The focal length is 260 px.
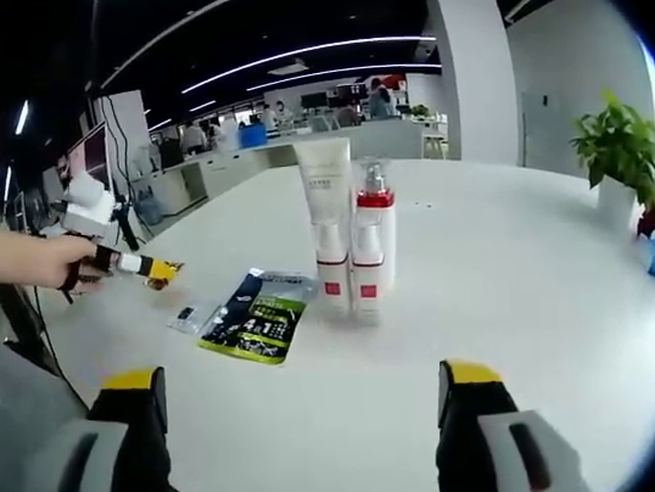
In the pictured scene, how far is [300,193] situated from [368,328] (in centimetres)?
55.5

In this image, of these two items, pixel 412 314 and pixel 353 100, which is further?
pixel 353 100

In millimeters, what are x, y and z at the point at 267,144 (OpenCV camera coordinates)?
(-652, -1144, 2650)

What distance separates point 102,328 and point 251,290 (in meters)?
0.28

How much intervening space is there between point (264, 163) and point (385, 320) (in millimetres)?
2786

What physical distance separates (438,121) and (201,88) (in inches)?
193.93

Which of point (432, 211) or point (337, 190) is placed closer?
point (337, 190)

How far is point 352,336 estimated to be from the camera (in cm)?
25.9

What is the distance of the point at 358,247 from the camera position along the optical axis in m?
0.23

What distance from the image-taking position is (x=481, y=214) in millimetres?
480

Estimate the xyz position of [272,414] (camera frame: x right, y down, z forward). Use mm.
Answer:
(-45, 147, 184)

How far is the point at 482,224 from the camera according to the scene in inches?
17.38

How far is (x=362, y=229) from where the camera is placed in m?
0.22

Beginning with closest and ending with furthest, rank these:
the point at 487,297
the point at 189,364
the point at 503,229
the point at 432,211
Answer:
the point at 189,364, the point at 487,297, the point at 503,229, the point at 432,211

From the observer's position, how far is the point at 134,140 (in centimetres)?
326.1

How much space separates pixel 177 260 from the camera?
18.49 inches

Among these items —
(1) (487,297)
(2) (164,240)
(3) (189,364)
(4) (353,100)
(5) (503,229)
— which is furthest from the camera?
(4) (353,100)

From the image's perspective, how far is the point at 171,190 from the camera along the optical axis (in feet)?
10.27

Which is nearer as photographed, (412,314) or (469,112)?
(412,314)

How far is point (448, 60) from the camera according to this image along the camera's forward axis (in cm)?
186.9

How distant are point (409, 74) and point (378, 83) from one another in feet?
6.18

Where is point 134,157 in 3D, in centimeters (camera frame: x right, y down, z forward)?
(-310.7, -150.0, 313.3)

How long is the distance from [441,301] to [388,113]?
4.08 metres
